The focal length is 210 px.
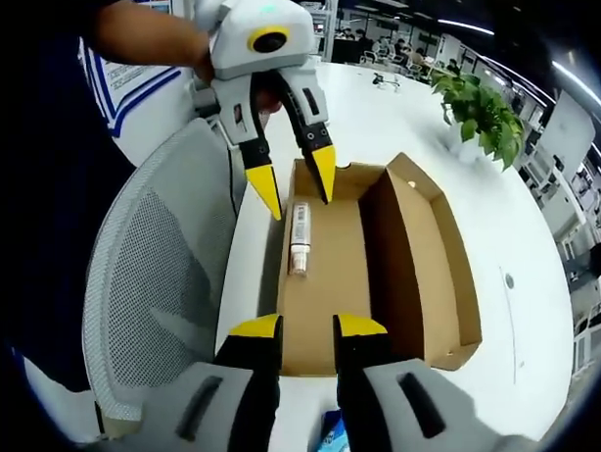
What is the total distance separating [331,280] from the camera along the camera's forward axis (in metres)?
0.291

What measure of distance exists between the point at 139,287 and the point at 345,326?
0.743ft

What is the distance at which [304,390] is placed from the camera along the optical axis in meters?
0.203

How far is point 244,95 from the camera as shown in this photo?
13.7 centimetres

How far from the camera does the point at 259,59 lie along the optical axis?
0.113 metres

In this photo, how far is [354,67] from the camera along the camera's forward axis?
3.866 feet

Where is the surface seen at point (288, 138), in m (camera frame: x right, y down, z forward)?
(-0.033, -0.227, 0.503)

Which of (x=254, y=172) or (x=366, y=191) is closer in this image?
(x=254, y=172)

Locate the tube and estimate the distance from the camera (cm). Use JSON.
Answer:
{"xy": [300, 238], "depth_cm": 29.8}

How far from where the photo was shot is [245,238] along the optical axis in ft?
1.085

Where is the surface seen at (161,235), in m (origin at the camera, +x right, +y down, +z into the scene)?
(-0.181, 0.013, 0.225)

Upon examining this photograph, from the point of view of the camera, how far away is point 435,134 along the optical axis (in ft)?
1.963

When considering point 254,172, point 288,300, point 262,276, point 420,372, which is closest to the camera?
point 420,372

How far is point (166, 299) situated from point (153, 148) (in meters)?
1.593

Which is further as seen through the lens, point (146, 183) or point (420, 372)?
point (146, 183)

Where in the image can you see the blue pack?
(330, 446)

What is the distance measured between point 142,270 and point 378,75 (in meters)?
1.490

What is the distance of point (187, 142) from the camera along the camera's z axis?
0.270m

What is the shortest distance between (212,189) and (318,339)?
0.288 meters
